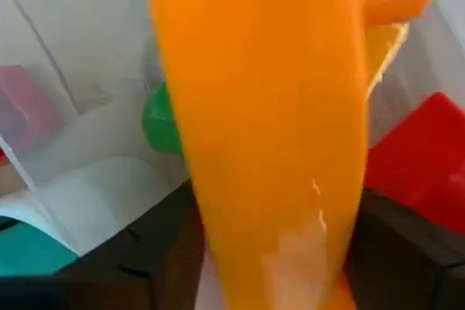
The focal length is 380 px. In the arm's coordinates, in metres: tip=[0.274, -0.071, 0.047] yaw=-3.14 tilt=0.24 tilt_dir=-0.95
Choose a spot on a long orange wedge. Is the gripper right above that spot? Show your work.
Long orange wedge: pixel (259, 124)
Where the gripper would land: (276, 199)
Error right in the picture ≈ -0.002 m
Error up in the picture ≈ 0.026 m
Picture right, in the arm's axes = (cos(yaw), sin(yaw)) = (cos(-3.14), sin(-3.14)) = (-1.000, -0.002)
Picture up, in the arm's axes = (-sin(yaw), cos(yaw)) = (0.002, -1.000)
Move = error right * picture right + error up * picture up = -0.002 * (-1.000, -0.002) + 0.026 * (0.002, -1.000) = (0.002, -0.026) m
New position = tip + move = (0.274, -0.071) + (0.002, -0.026) = (0.276, -0.097) m
Length of the move = sqrt(0.002^2 + (-0.026)^2) = 0.026 m
Lined up (within 0.02 m)? 0.026 >= 0.02, so no
